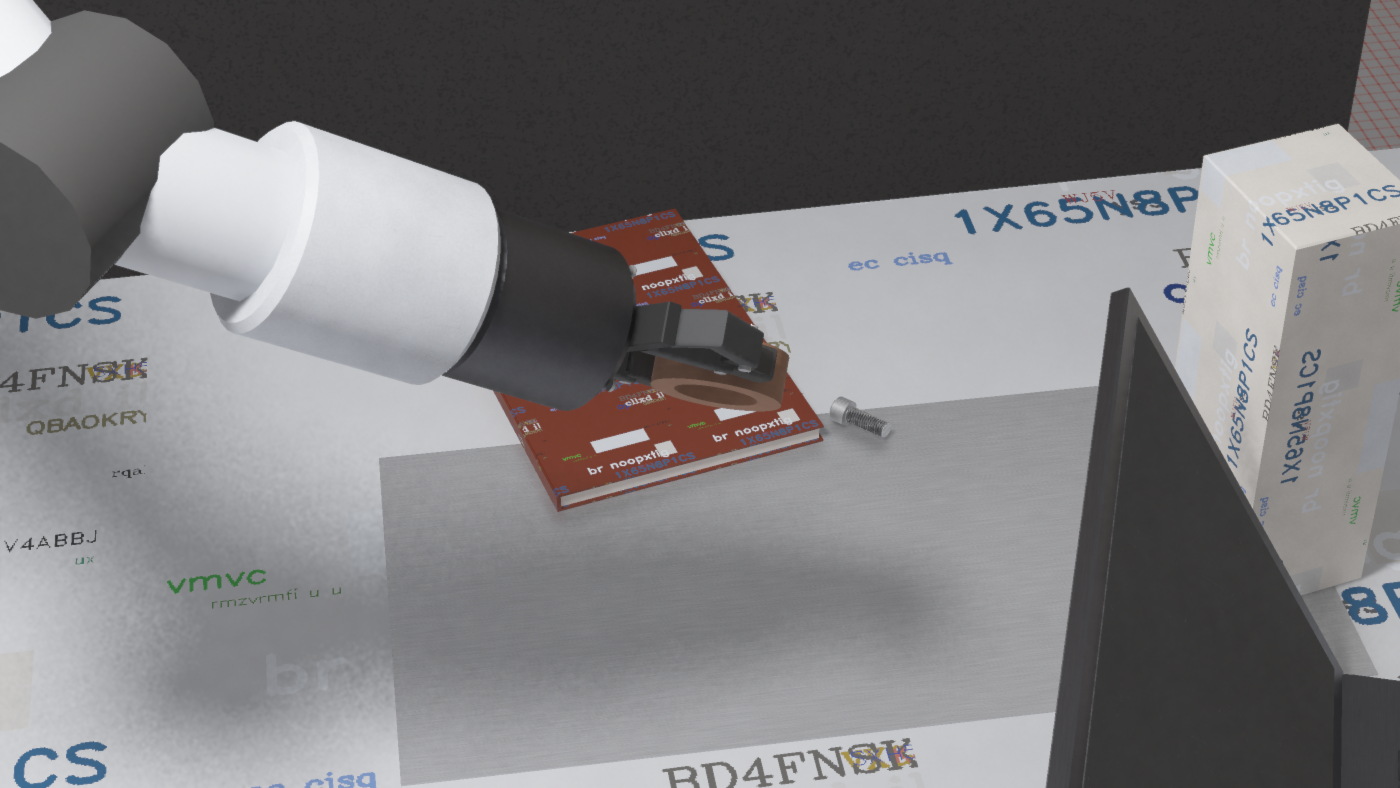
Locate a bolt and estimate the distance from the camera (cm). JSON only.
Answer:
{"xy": [857, 417], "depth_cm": 119.7}

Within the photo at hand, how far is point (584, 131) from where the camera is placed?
157.7 centimetres

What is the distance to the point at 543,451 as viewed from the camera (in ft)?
3.865

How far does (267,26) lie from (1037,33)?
18.83 inches

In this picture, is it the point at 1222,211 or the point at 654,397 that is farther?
the point at 654,397

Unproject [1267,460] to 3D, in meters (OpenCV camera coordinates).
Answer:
(0.236, 0.028, 1.046)

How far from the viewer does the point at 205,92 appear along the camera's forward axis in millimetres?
1517

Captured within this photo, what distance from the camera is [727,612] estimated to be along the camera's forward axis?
1106 millimetres

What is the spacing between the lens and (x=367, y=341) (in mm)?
844

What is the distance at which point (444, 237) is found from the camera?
84.4cm

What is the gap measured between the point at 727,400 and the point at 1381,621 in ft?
1.084

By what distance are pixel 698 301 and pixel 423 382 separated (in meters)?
0.409

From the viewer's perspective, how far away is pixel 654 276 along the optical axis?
4.217ft

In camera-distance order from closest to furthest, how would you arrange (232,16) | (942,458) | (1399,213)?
(1399,213)
(942,458)
(232,16)

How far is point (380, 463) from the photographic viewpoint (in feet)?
3.896

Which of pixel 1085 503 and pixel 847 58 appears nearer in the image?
pixel 1085 503

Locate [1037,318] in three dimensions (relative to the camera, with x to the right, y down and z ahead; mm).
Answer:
(170, -38, 1271)

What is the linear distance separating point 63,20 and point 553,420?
0.426m
